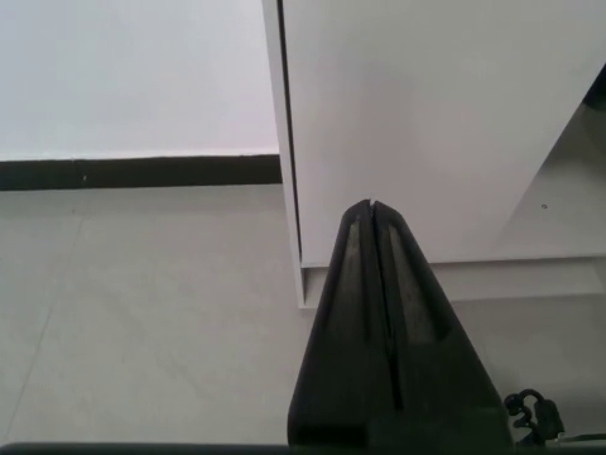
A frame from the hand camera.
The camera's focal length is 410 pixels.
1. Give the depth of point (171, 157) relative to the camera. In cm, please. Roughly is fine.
That's 77 centimetres.
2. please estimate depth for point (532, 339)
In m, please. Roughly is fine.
0.65 metres from the camera.
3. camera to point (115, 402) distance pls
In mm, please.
It's roughly 612 millimetres from the lens.
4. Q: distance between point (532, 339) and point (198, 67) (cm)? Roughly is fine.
That's roughly 69 centimetres.
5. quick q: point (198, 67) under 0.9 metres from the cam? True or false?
True.
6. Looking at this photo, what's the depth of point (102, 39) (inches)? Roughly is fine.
24 inches.
